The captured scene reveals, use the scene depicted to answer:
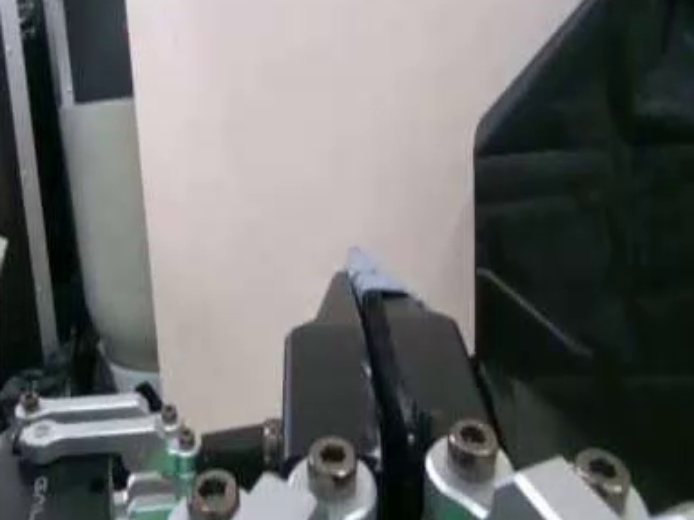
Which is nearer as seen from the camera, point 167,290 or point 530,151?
point 530,151

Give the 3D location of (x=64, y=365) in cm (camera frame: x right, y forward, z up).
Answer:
(-53.0, 106.1, -14.7)

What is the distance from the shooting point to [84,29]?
4.062 feet

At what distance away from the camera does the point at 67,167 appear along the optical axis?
1091 millimetres

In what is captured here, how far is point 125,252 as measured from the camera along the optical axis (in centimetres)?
104.6

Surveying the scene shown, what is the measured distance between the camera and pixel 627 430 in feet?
1.409

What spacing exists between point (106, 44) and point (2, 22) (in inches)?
10.47

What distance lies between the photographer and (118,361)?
1118mm

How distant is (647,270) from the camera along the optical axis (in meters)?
0.410

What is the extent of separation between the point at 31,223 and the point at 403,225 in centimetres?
79.3

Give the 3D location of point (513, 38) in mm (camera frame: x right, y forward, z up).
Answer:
(126, 464, 125)

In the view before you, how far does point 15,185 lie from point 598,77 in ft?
3.155

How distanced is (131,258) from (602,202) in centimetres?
85.0

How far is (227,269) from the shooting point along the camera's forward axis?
2.190 ft

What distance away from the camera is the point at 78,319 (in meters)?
1.142

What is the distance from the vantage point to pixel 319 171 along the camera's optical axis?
57.7 centimetres

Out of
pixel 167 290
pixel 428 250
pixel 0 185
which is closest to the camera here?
pixel 428 250

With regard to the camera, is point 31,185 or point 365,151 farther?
point 31,185

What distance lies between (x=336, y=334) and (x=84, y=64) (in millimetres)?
1312

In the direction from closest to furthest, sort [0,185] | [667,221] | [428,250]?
1. [667,221]
2. [428,250]
3. [0,185]

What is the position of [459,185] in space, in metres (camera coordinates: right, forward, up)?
(0.093, 0.504, 0.046)

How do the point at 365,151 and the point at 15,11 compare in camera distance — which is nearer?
the point at 365,151

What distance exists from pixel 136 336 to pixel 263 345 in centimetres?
52.6
